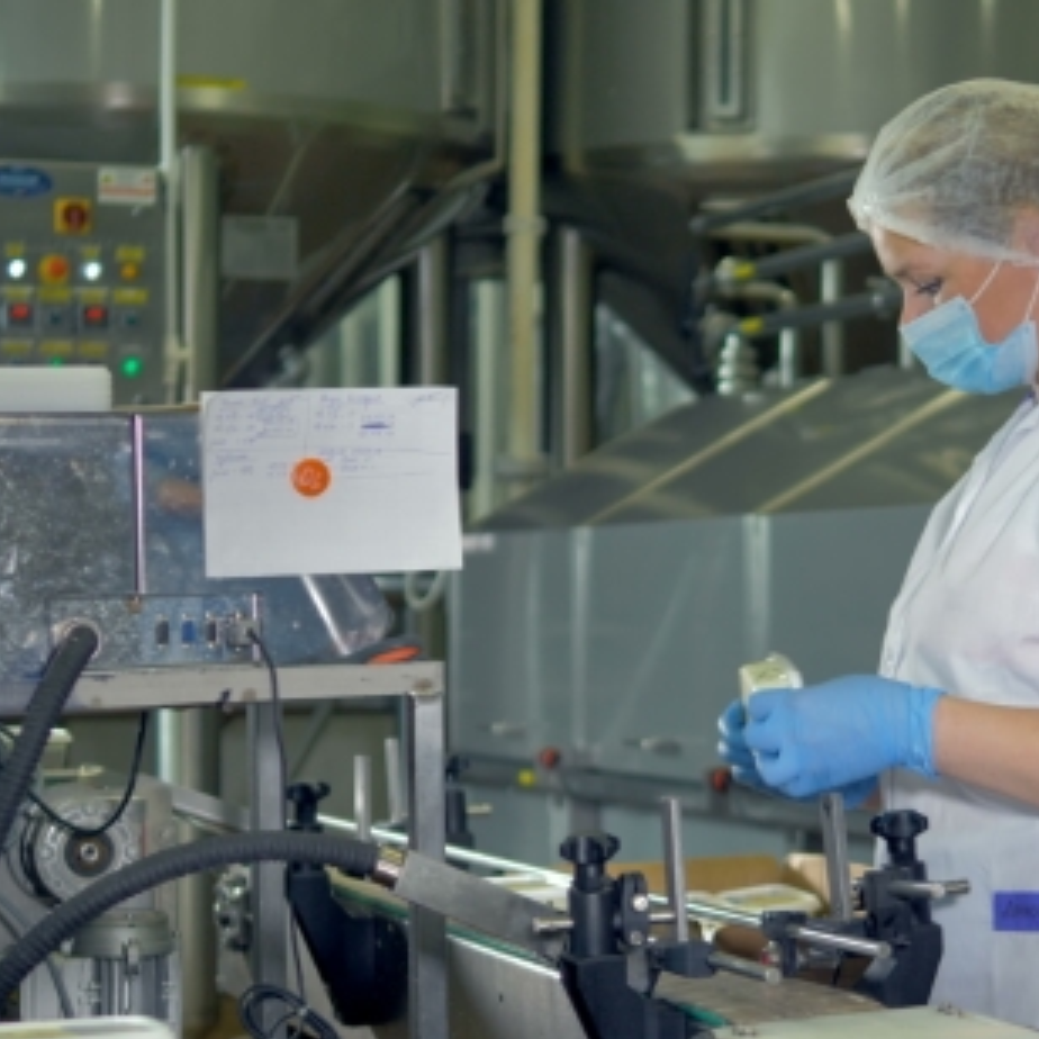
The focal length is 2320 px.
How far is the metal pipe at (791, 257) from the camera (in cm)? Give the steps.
Edges: (727, 277), (869, 238)
True span ≈ 23.9 cm
Span in pixels = √((869 − 727)² + (277 − 238)²) = 147 px
Distance = focal length × true span ÷ span in pixels = 2320 × 23.9 ÷ 147 = 377.2 cm
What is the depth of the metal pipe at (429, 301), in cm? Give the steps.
Edges: (433, 238), (432, 385)
True span ≈ 27.3 cm
Span in pixels = √((433 − 432)² + (385 − 238)²) = 147 px
Distance = focal length × true span ÷ span in pixels = 2320 × 27.3 ÷ 147 = 430.9 cm
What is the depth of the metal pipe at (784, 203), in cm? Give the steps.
Edges: (691, 226), (855, 179)
True span ≈ 27.3 cm
Span in pixels = √((855 − 691)² + (226 − 179)²) = 171 px
Distance = focal length × true span ÷ span in pixels = 2320 × 27.3 ÷ 171 = 370.4 cm
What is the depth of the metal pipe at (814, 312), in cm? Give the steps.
Edges: (729, 329), (900, 300)
True span ≈ 27.7 cm
Span in pixels = √((900 − 729)² + (329 − 300)²) = 173 px
Distance = focal length × true span ÷ span in pixels = 2320 × 27.7 ÷ 173 = 371.5 cm
